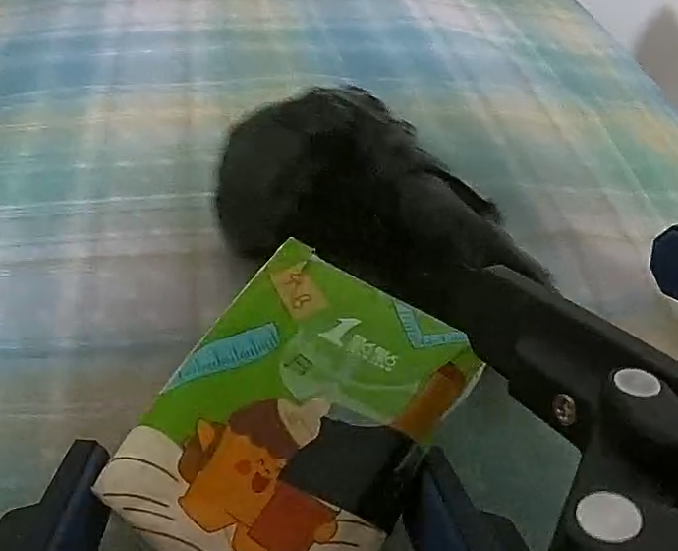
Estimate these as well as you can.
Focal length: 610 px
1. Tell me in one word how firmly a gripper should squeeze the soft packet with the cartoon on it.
Gently
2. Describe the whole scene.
A green packet printed with a cartoon character and rulers is at the bottom, between the dark gripper's fingers. Behind it, a fuzzy black object lies on a cloth with soft blue, green and yellow stripes. A black mechanical part with pale round spots reaches in from the right.
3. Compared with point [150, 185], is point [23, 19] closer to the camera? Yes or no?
no
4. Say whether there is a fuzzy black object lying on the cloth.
Yes, there is.
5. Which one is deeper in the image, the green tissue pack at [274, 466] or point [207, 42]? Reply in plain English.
That's point [207, 42].
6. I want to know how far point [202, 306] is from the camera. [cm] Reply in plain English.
Estimated at 16.9 centimeters.
